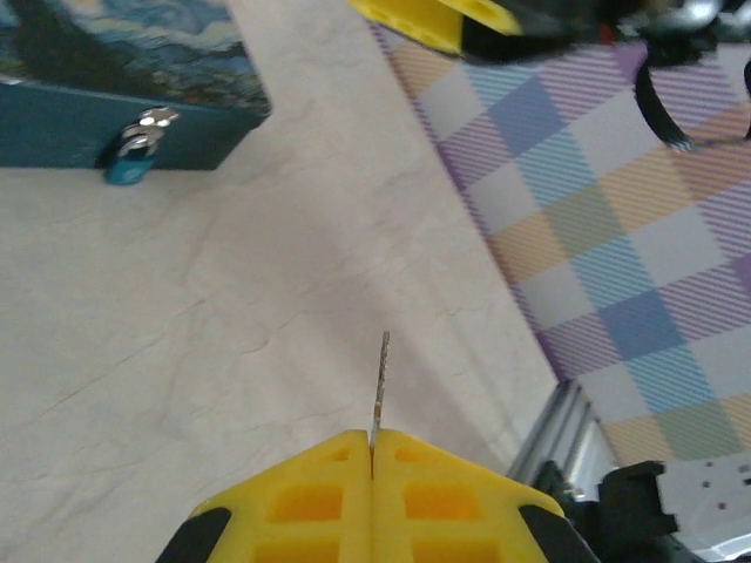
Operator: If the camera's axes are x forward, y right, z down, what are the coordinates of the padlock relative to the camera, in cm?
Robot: (28.5, -14.7, -7.8)
